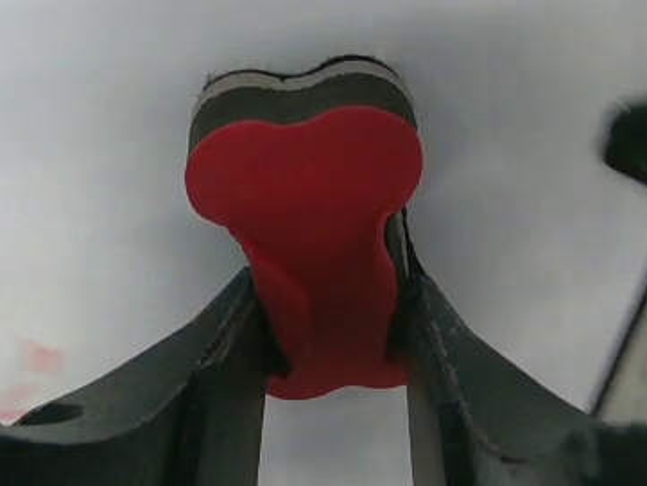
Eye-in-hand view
camera range to the red bow-shaped eraser at 305,190 (cm)	11
3D distance between point 357,198 and point 251,156 (cm)	2
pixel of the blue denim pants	not in view
